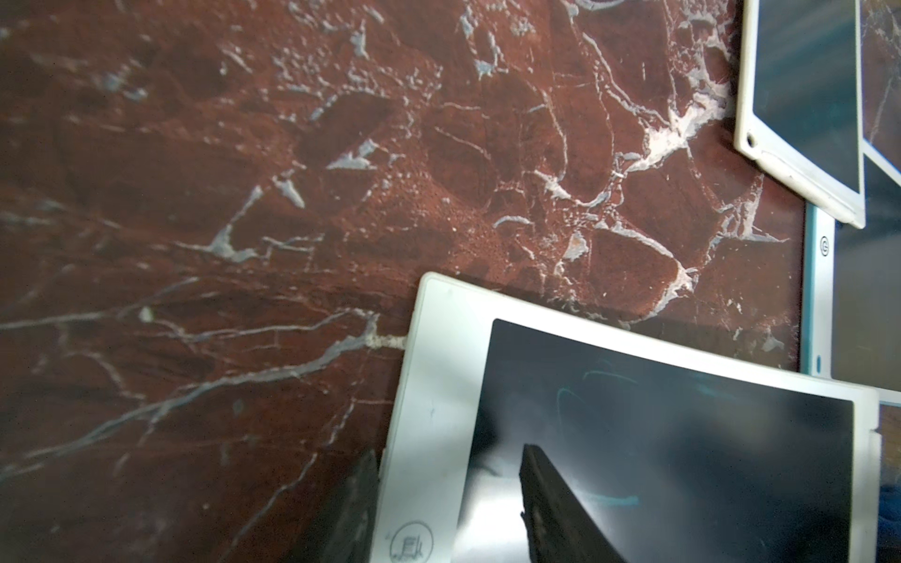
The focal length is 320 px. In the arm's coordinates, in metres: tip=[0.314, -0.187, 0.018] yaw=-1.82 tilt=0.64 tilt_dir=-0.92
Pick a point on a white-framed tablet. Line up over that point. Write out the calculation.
White-framed tablet: at (799, 116)
Going straight down, the gripper lands at: (436, 443)
Offset right in the image ≈ 0.239 m
Offset up in the image ≈ 0.145 m
Image right, in the arm's axes = (cos(yaw), sin(yaw)) = (cos(-1.82), sin(-1.82)) = (-0.247, -0.969)
Image up, in the arm's axes = (-sin(yaw), cos(yaw)) = (0.969, -0.247)
Move = offset right × image right + offset up × image up = 0.239 × (-0.247, -0.969) + 0.145 × (0.969, -0.247) = (0.081, -0.267) m
Goal = tip + move = (0.314, -0.187) + (0.081, -0.267) = (0.395, -0.454) m
Length of the move = √(0.081² + (-0.267)²) = 0.279 m
Lined up already (within 0.02 m)? 0.279 ≥ 0.02, so no
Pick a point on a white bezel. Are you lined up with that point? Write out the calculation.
White bezel: at (458, 309)
Going straight down, the gripper lands at: (436, 443)
Offset right in the image ≈ 0.009 m
Offset up in the image ≈ 0.041 m
Image right, in the arm's axes = (cos(yaw), sin(yaw)) = (cos(-1.82), sin(-1.82)) = (-0.247, -0.969)
Image up, in the arm's axes = (-sin(yaw), cos(yaw)) = (0.969, -0.247)
Move = offset right × image right + offset up × image up = 0.009 × (-0.247, -0.969) + 0.041 × (0.969, -0.247) = (0.038, -0.019) m
Goal = tip + move = (0.314, -0.187) + (0.038, -0.019) = (0.352, -0.206) m
Length of the move = √(0.038² + (-0.019)²) = 0.042 m
Lined up (within 0.02 m)? 0.042 ≥ 0.02, so no
